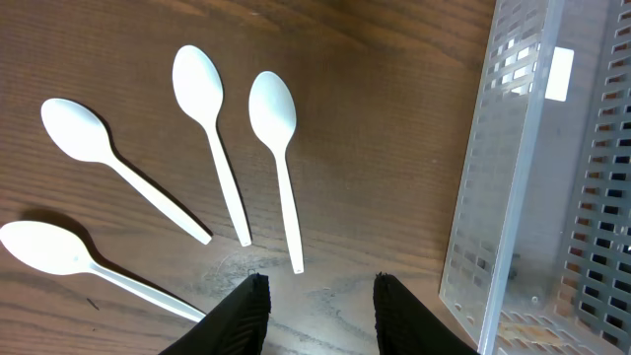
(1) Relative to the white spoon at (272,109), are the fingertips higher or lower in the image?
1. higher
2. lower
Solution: 2.
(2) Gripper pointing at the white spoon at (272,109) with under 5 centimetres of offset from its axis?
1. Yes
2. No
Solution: 1.
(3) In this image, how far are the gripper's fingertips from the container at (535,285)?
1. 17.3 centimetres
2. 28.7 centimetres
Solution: 2.
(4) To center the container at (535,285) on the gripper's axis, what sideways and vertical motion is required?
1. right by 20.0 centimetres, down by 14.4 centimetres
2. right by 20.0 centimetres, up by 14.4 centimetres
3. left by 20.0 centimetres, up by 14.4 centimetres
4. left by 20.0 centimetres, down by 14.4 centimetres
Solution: 1.
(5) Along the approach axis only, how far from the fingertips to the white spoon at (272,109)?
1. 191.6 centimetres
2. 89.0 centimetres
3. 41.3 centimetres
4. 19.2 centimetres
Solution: 4.
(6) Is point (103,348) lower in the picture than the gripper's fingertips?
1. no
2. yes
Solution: 2.
